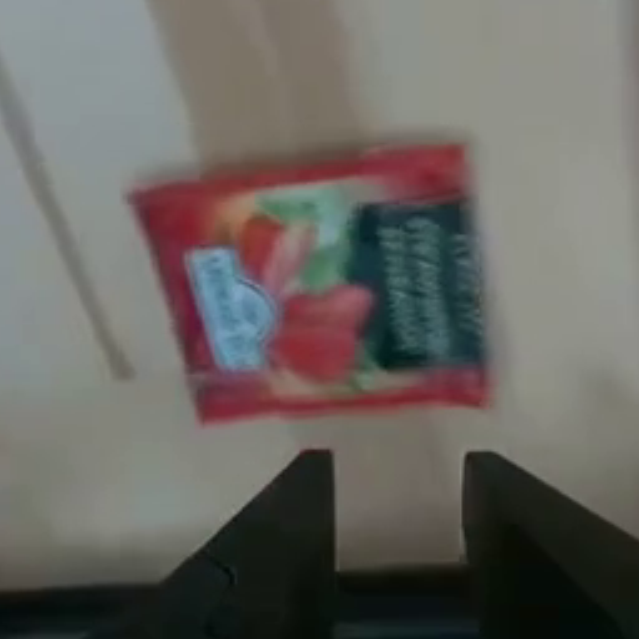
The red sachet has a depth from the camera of 18.9 cm.
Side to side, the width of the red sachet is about 7.5 cm.
